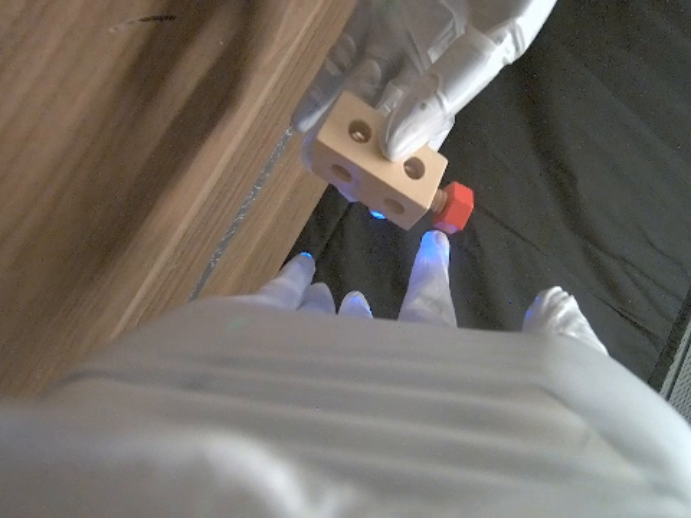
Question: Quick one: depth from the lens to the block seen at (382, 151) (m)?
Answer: 0.169

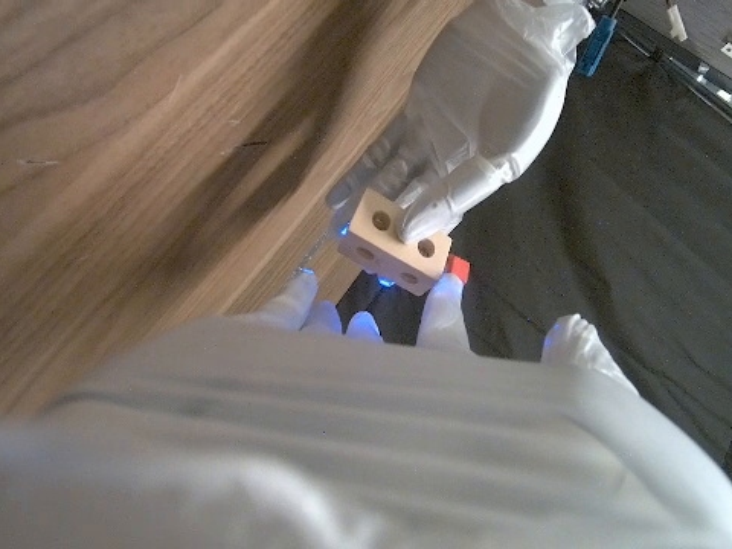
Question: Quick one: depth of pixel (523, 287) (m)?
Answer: 0.689

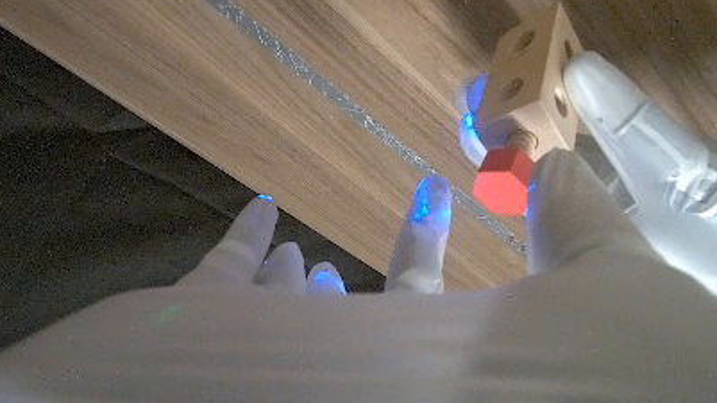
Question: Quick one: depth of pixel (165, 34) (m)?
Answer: 0.414

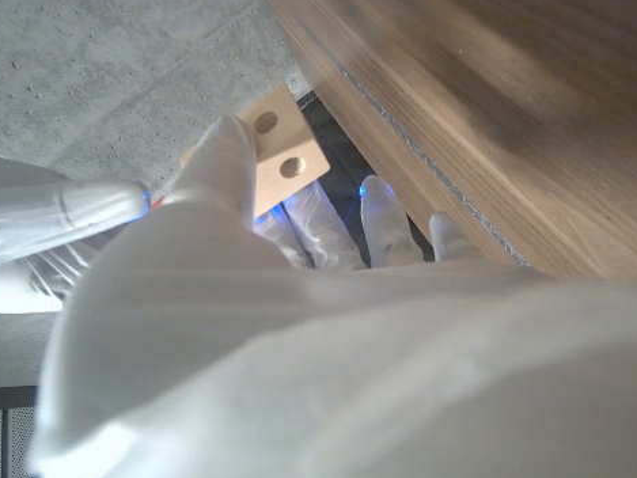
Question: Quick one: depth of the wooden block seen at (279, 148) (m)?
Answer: 0.129

